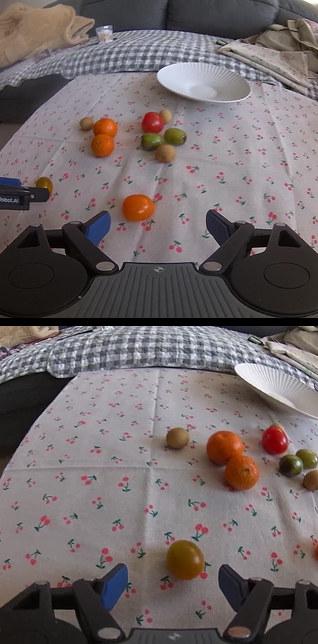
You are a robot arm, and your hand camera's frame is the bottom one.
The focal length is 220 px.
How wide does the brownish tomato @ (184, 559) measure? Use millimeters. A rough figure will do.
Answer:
30 millimeters
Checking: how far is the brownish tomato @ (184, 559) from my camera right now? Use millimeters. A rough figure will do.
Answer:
165 millimeters
